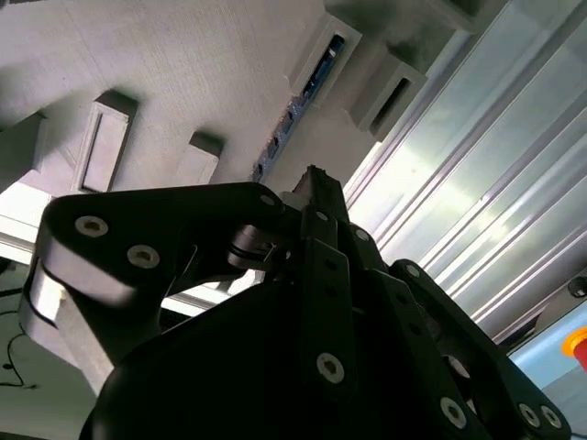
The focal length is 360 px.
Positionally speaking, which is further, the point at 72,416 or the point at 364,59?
the point at 72,416

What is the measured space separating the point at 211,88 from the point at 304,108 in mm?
50

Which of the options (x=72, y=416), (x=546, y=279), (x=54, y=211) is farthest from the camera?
(x=72, y=416)

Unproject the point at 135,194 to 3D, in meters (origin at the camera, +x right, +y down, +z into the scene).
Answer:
(-0.040, -0.006, 0.093)

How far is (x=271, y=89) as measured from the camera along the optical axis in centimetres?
18.1

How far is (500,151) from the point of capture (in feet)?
0.709

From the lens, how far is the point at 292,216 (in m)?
0.123

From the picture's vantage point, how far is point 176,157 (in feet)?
0.655

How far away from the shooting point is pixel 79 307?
0.235ft

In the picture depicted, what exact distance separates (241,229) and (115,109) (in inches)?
4.31

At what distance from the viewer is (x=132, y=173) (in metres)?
0.205

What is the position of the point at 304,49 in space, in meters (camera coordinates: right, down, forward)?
(0.005, -0.077, 0.167)

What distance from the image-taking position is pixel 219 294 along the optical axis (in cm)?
27.1

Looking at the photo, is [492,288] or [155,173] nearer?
[155,173]

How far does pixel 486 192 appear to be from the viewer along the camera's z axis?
0.760 ft

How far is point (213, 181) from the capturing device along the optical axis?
0.688ft

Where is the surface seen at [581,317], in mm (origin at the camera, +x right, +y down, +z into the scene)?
(197, 69, 245)

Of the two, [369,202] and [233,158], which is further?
[369,202]

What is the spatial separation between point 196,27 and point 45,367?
1809 millimetres

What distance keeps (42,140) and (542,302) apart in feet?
1.201

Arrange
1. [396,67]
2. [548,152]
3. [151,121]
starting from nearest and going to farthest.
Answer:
[396,67]
[151,121]
[548,152]

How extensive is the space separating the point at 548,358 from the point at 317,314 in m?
0.279

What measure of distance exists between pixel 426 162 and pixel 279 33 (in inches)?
4.43
